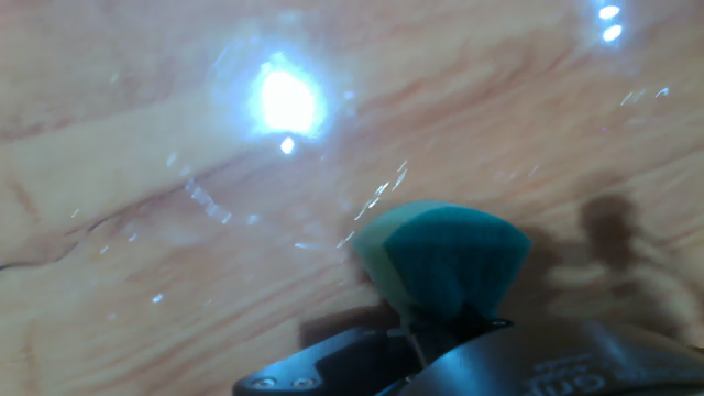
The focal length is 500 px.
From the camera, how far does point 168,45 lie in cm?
22.2

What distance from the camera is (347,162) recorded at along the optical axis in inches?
9.12

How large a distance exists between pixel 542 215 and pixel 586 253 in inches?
1.16

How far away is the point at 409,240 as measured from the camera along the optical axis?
0.600 ft

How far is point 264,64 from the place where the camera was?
8.89 inches

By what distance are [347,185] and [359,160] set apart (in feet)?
0.043

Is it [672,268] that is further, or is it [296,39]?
[672,268]

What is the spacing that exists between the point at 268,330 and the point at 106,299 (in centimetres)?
7.5

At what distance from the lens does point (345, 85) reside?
0.229 m

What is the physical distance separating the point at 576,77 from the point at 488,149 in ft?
0.176

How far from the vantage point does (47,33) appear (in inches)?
8.59

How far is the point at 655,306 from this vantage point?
247mm

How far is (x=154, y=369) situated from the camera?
232 millimetres

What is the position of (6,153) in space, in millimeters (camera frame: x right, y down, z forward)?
(-156, -21, 220)

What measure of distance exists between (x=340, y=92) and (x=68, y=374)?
0.180m

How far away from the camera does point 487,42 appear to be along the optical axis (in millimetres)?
232

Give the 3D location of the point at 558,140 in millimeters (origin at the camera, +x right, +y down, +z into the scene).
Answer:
(95, -29, 238)

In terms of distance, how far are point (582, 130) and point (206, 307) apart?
0.196 meters

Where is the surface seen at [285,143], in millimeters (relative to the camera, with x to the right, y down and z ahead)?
(-34, -26, 229)
